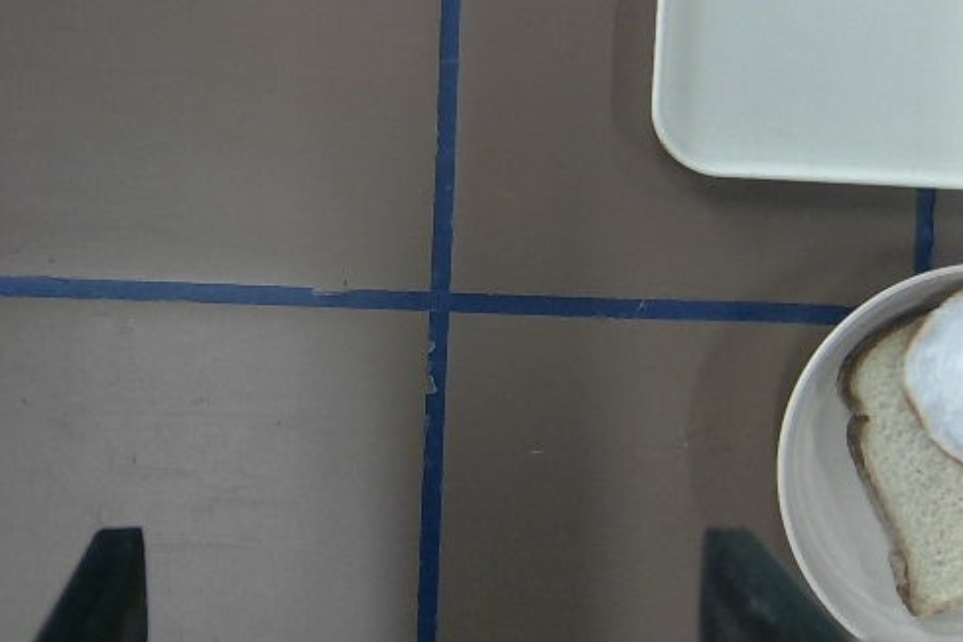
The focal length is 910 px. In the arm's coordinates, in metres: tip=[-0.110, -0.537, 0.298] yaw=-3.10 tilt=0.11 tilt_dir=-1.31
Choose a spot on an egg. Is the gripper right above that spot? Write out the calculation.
Egg: pixel (938, 357)
Spot straight below the gripper: (386, 339)
Offset right in the picture ≈ 0.264 m
Offset up in the picture ≈ -0.008 m
Picture right, in the arm's axes = (cos(yaw), sin(yaw)) = (cos(-3.10), sin(-3.10)) = (-0.999, -0.042)
Picture up, in the arm's axes = (-sin(yaw), cos(yaw)) = (0.042, -0.999)
Move = offset right * picture right + offset up * picture up = 0.264 * (-0.999, -0.042) + (-0.008) * (0.042, -0.999) = (-0.264, -0.003) m
Target = tip + move = (-0.110, -0.537) + (-0.264, -0.003) = (-0.374, -0.540) m
Length of the move = sqrt((-0.264)^2 + (-0.003)^2) = 0.264 m
Lined up (within 0.02 m)? 0.264 >= 0.02, so no
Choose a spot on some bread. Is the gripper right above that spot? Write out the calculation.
Bread: pixel (916, 485)
Spot straight below the gripper: (386, 339)
Offset right in the picture ≈ 0.257 m
Offset up in the picture ≈ -0.071 m
Picture right, in the arm's axes = (cos(yaw), sin(yaw)) = (cos(-3.10), sin(-3.10)) = (-0.999, -0.042)
Picture up, in the arm's axes = (-sin(yaw), cos(yaw)) = (0.042, -0.999)
Move = offset right * picture right + offset up * picture up = 0.257 * (-0.999, -0.042) + (-0.071) * (0.042, -0.999) = (-0.260, 0.060) m
Target = tip + move = (-0.110, -0.537) + (-0.260, 0.060) = (-0.370, -0.477) m
Length of the move = sqrt((-0.260)^2 + 0.060^2) = 0.267 m
Lined up (within 0.02 m)? 0.267 >= 0.02, so no
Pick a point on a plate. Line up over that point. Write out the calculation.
Plate: pixel (837, 536)
Spot straight below the gripper: (386, 339)
Offset right in the picture ≈ 0.223 m
Offset up in the picture ≈ -0.098 m
Picture right, in the arm's axes = (cos(yaw), sin(yaw)) = (cos(-3.10), sin(-3.10)) = (-0.999, -0.042)
Picture up, in the arm's axes = (-sin(yaw), cos(yaw)) = (0.042, -0.999)
Move = offset right * picture right + offset up * picture up = 0.223 * (-0.999, -0.042) + (-0.098) * (0.042, -0.999) = (-0.227, 0.089) m
Target = tip + move = (-0.110, -0.537) + (-0.227, 0.089) = (-0.337, -0.448) m
Length of the move = sqrt((-0.227)^2 + 0.089^2) = 0.244 m
Lined up already (within 0.02 m)? 0.244 >= 0.02, so no
